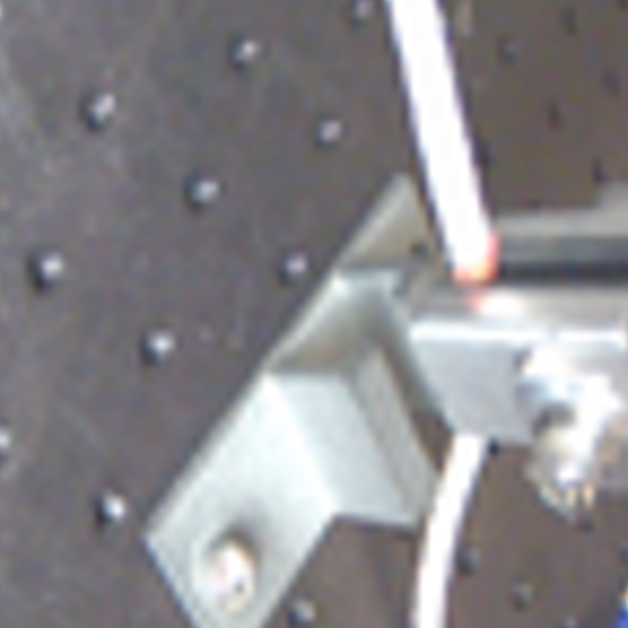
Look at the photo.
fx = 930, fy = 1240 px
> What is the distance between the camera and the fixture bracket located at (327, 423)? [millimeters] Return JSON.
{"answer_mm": 176}
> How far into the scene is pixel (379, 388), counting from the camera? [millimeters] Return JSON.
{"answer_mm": 168}
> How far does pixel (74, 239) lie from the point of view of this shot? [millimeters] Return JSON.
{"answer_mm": 159}
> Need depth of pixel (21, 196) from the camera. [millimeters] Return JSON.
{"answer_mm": 153}
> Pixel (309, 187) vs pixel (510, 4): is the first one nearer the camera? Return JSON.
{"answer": true}
